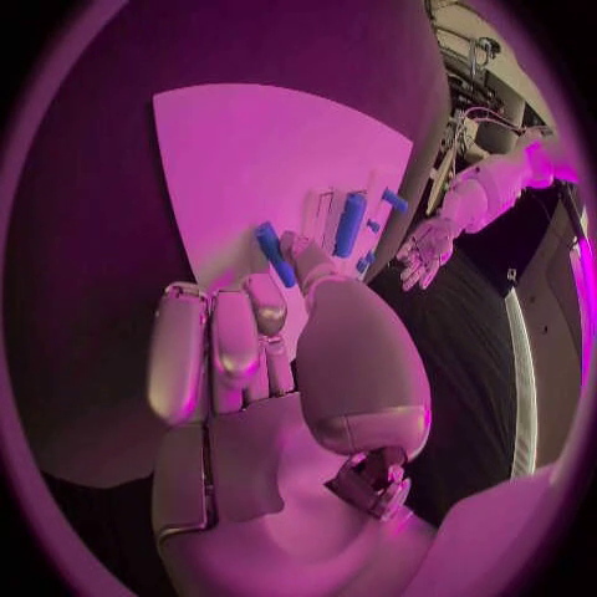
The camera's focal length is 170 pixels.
Of point (338, 233) and point (294, 126), nearest the camera position is point (294, 126).
Of point (268, 159) and point (338, 220), nearest the camera position is point (268, 159).
Of point (363, 207) and point (255, 210), nearest the camera position is point (255, 210).
From the viewpoint of this photo, point (325, 171) is 5.6 inches away.
In the real scene, point (363, 207) and point (338, 233) are separated by 1.5 inches, point to point.
Point (294, 126) and point (338, 220) sit about 3.8 inches from each other.
